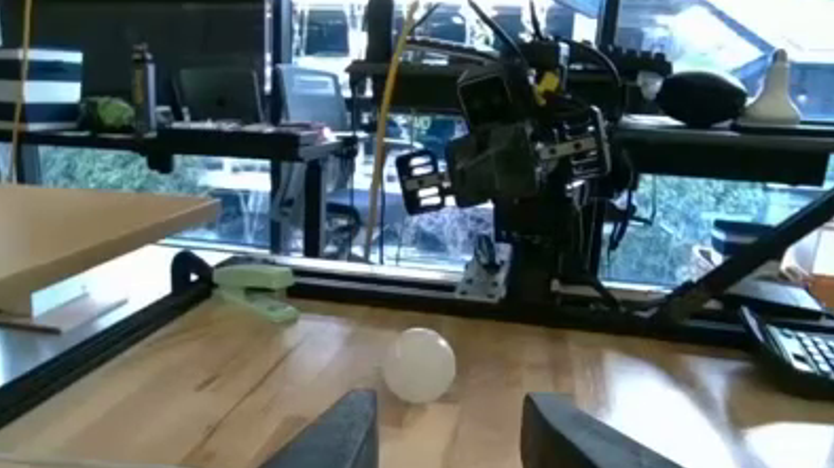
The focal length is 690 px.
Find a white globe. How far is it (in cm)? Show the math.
Position in the image: (418, 363)
Edge pixels: (393, 391), (446, 339)
Apparent size = √((446 - 393)² + (391 - 339)²) = 74 px
Actual size ≈ 6.0 cm
Depth = focal length × actual size / apparent size = 690 × 6.0 / 74 = 55.9 cm
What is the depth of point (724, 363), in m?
0.652
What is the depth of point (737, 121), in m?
1.120
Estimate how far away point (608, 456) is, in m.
0.080
